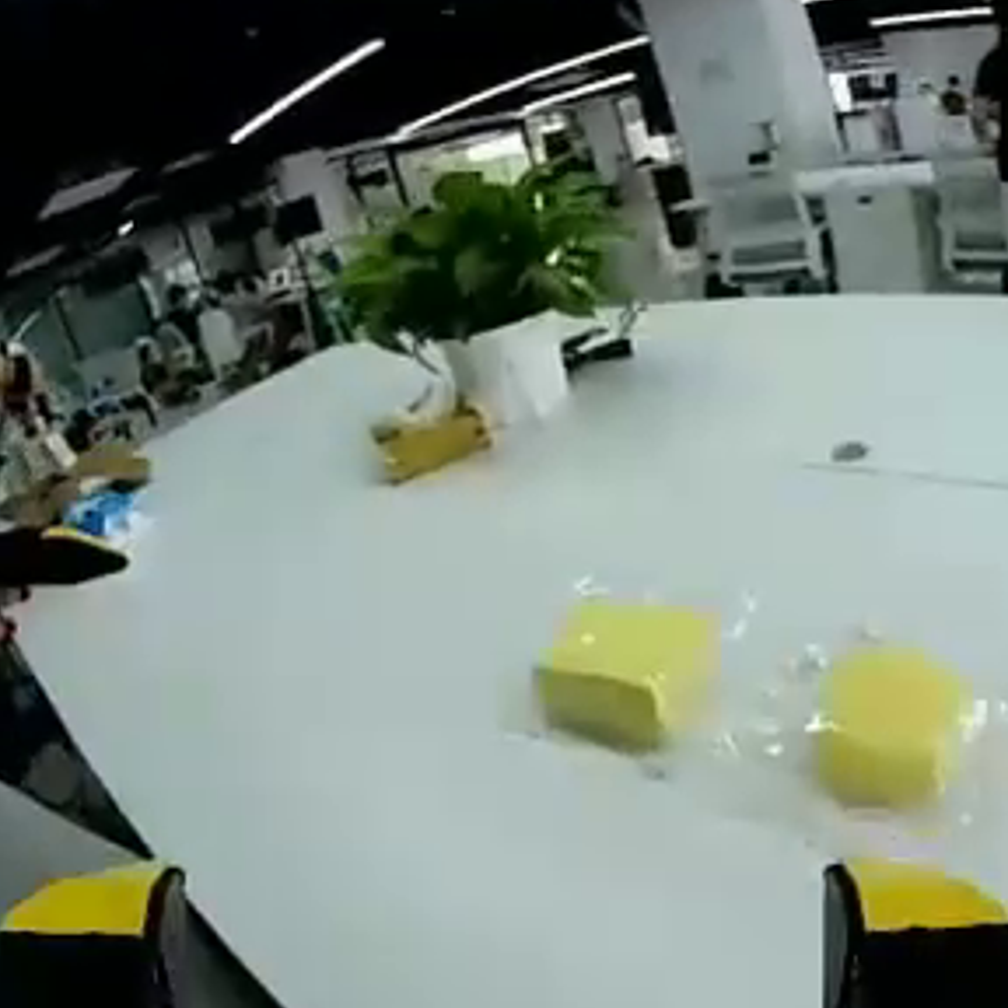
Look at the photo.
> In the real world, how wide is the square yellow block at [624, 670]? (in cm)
9.5 cm wide.
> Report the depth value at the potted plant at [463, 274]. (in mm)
Close to 750 mm.
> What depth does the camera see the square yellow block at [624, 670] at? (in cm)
39.2 cm from the camera.
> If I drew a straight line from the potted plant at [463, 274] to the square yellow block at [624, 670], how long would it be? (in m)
I get 0.519 m.
